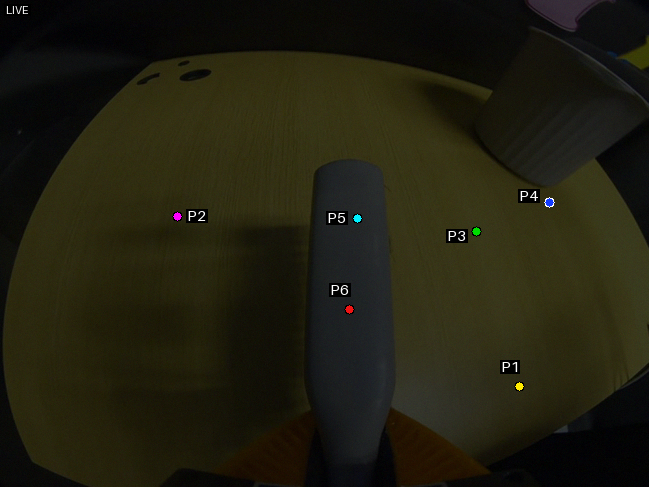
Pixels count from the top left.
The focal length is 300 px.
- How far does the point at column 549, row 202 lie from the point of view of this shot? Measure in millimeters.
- ~374 millimetres.
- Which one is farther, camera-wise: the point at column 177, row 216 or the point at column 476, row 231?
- The point at column 476, row 231.
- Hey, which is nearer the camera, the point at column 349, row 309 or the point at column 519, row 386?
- The point at column 349, row 309.
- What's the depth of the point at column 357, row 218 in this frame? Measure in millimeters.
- ~127 millimetres.
